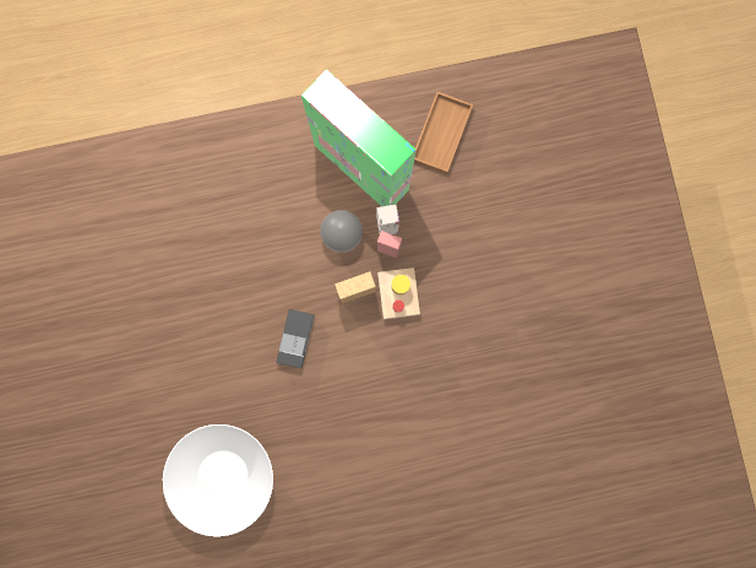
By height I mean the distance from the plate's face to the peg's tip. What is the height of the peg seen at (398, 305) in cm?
1.7 centimetres

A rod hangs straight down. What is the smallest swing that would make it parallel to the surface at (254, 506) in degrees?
45°

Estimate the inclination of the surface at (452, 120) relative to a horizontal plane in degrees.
0°

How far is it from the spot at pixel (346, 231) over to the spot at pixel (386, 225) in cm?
5.9 centimetres

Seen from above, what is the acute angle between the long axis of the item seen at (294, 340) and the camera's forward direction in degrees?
11°

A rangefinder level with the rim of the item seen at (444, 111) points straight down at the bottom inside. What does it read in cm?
1.3 centimetres

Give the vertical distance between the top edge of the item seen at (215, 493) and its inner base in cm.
3.5 centimetres

